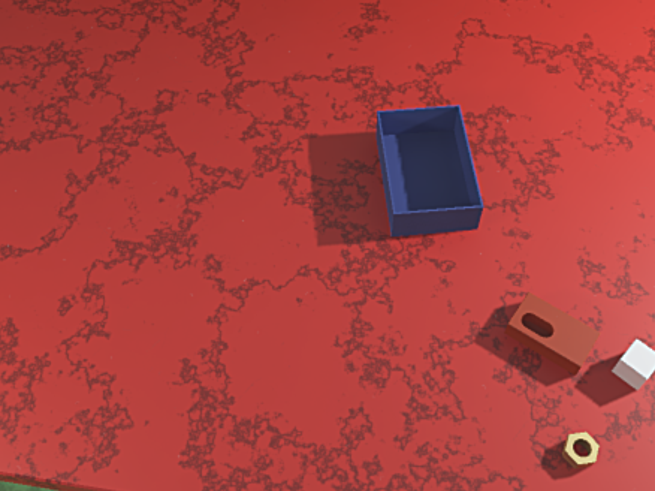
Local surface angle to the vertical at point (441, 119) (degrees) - 0 deg
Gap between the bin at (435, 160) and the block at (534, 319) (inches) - 3.5 inches
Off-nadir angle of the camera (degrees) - 31 deg
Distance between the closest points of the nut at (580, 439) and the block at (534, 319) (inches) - 2.2 inches
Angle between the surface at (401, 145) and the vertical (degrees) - 90 deg
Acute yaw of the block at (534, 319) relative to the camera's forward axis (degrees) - 53 deg
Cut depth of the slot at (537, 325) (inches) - 0.6 inches
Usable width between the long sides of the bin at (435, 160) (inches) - 3.3 inches
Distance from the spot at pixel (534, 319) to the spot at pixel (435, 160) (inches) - 8.2 inches
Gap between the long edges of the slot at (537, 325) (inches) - 0.7 inches
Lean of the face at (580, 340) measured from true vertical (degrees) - 90 deg
